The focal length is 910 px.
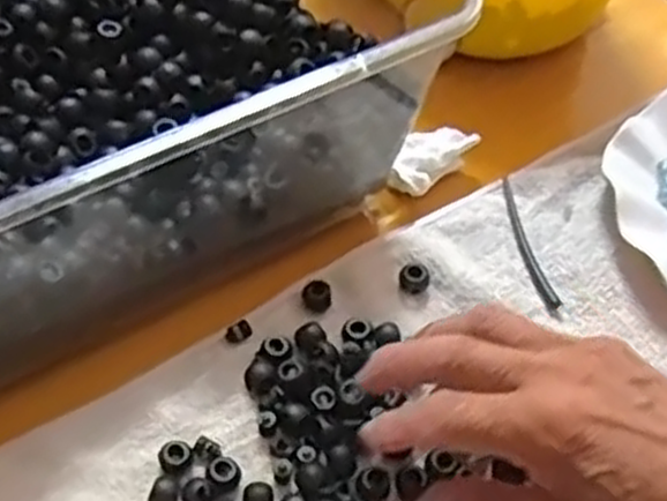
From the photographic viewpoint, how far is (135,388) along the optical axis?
1.390 ft

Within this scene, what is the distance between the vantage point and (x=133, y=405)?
41.8cm

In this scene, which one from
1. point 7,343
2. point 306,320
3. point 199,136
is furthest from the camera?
point 306,320

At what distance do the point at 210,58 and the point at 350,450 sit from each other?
0.22 m

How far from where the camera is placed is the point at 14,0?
18.45 inches

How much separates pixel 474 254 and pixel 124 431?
0.20 m

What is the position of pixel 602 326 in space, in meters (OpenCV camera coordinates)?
(0.138, 0.039, 0.468)

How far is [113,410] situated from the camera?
1.363 feet

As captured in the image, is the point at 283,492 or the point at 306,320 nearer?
the point at 283,492

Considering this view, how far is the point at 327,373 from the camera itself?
42.2 cm

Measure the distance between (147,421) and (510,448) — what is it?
16.9 centimetres

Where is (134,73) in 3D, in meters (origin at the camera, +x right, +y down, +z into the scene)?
(-0.100, -0.088, 0.460)

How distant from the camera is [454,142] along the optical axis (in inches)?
20.11

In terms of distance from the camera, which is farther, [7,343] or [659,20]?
[659,20]

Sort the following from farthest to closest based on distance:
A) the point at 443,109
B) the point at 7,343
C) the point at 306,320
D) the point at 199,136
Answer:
the point at 443,109 → the point at 306,320 → the point at 7,343 → the point at 199,136

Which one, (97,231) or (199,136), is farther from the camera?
(97,231)

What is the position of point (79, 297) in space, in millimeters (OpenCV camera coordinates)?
(-110, 20, 391)

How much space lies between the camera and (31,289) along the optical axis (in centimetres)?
36.8

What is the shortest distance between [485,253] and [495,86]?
0.15 meters

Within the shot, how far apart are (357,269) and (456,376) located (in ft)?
0.42

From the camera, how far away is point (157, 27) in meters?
0.48

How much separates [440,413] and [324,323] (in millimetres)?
113

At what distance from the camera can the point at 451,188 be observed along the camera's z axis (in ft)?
1.71
